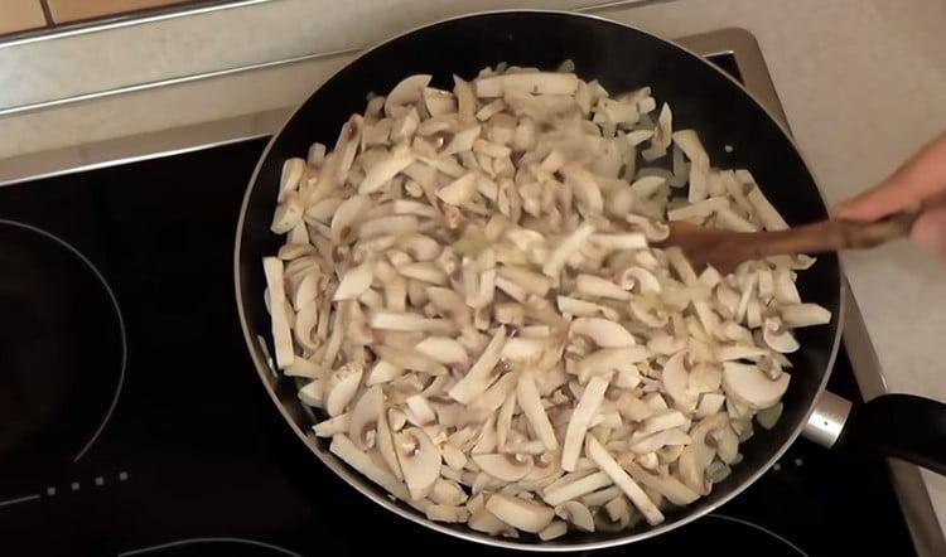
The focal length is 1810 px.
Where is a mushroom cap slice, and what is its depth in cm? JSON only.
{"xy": [623, 480], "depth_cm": 83.9}
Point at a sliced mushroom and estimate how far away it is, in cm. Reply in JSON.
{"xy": [582, 421], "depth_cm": 83.9}
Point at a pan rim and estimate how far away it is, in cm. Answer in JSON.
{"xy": [471, 533], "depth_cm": 81.4}
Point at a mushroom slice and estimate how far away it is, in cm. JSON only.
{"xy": [279, 311], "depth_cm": 86.5}
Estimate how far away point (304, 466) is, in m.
0.871
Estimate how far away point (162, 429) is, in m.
0.871
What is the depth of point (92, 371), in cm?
88.1
